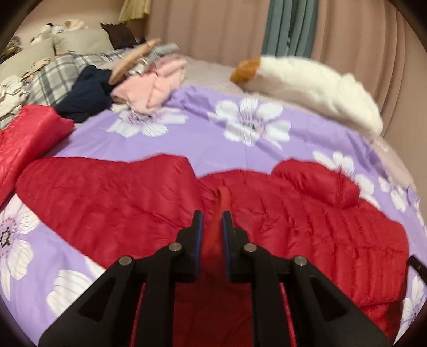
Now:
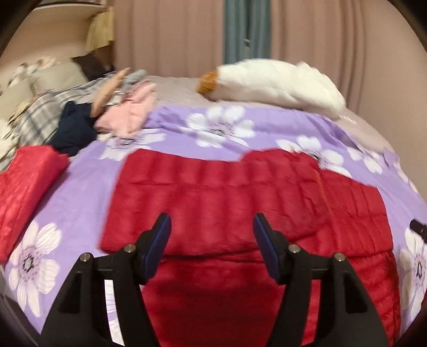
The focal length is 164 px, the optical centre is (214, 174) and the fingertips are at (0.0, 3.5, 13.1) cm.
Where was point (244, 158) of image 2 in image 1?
[280, 164]
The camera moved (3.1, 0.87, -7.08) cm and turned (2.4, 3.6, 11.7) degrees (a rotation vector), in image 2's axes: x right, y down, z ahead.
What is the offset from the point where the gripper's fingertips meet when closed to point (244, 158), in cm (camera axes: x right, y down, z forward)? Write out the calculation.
Same point in image 1: (280, 164)
Lens distortion: too large to triangulate
Depth: about 33.1 cm
Right of the camera = (x - centre x) * depth / focal length = (244 - 214) * 33.1 / 164 = 6.1 cm
Down from the camera = (y - centre y) * depth / focal length = (158 - 174) * 33.1 / 164 = -3.2 cm
From the fingertips = (right, down, depth) - fingertips = (6.1, -3.2, 33.1) - (0.0, 3.5, 13.1) = (6.1, -6.7, 20.0) cm
Would the fingertips close on that exact spot? no
